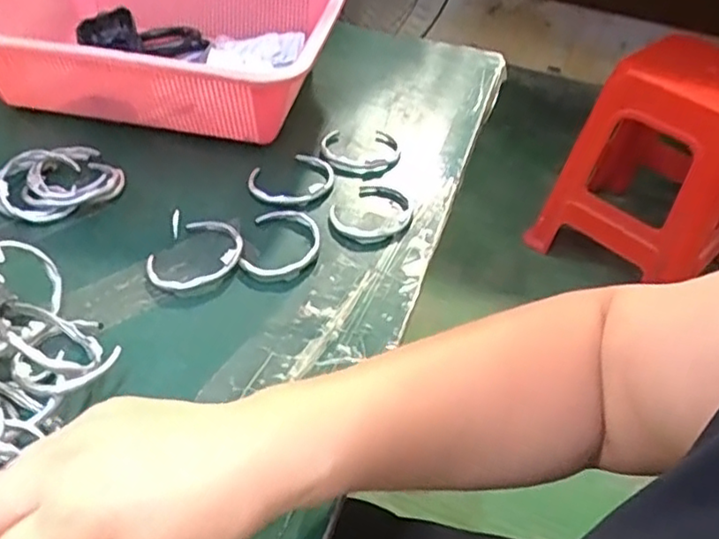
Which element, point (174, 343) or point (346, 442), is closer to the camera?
point (346, 442)

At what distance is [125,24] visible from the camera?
1.874 ft

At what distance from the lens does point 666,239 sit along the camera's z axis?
138.5 centimetres

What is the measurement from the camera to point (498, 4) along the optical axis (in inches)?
72.70

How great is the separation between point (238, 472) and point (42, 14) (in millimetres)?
577

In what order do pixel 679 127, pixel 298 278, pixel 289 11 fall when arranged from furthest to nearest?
pixel 679 127, pixel 289 11, pixel 298 278

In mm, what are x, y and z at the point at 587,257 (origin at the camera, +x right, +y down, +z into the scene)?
(538, -28, 1529)

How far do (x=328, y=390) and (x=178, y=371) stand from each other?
128 millimetres

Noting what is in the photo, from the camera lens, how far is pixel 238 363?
0.38m

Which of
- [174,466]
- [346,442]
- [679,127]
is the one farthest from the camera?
[679,127]

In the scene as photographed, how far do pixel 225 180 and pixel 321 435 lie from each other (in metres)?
0.29

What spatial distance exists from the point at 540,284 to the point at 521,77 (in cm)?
89.5

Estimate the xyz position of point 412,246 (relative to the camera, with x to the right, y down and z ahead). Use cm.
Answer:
(3.8, -1.6, 46.6)

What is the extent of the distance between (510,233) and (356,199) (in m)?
1.19

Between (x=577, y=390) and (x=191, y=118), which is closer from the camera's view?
(x=577, y=390)

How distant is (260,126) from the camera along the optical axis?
514 millimetres

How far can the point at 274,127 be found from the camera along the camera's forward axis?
519 mm

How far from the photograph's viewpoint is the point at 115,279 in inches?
16.70

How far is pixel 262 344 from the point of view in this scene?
394 mm

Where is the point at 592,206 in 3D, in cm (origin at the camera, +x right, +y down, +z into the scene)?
(50.5, -13.7, 140.8)

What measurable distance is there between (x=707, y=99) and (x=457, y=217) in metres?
0.58

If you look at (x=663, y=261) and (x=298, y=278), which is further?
(x=663, y=261)

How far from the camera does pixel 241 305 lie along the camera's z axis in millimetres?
415
